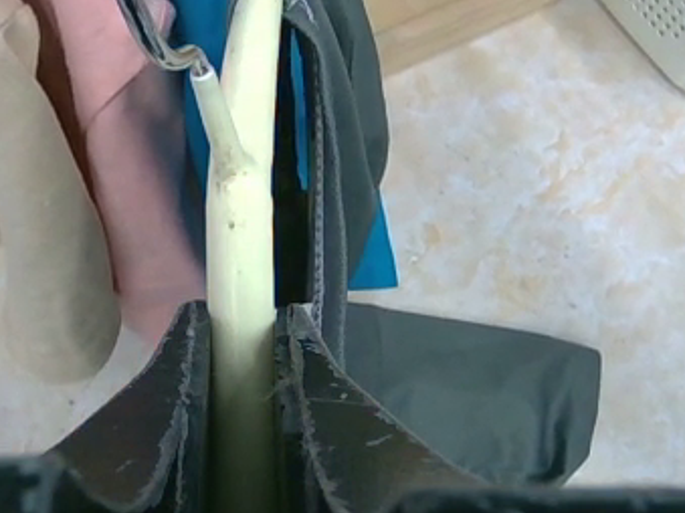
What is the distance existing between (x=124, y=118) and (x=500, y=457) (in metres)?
0.404

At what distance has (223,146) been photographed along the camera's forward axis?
0.144m

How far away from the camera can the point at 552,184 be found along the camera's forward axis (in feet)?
2.202

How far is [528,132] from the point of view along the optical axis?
68.4 centimetres

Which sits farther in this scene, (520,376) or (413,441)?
(520,376)

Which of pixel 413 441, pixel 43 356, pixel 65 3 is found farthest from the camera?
pixel 43 356

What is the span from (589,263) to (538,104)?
0.473 feet

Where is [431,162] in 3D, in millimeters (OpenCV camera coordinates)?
(72, -78, 664)

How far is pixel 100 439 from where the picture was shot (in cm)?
8.3

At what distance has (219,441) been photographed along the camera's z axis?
122mm

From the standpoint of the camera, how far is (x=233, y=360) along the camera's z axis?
0.423 ft

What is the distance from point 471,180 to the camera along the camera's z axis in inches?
26.14

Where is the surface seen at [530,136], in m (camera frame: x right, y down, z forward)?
(0.156, -0.102, 0.683)

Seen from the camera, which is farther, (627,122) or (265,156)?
(627,122)

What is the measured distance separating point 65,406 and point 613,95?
52.1cm

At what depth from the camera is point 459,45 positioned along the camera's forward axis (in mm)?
699

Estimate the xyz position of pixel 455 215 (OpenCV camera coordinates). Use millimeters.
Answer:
(89, -34, 652)

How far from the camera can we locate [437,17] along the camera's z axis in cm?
65.1

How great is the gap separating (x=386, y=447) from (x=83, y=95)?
0.731ft

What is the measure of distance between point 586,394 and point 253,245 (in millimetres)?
523

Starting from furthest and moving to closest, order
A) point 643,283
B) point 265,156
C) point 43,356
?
point 643,283 > point 43,356 > point 265,156

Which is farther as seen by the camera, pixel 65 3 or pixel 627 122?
pixel 627 122

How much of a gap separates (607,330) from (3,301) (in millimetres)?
466
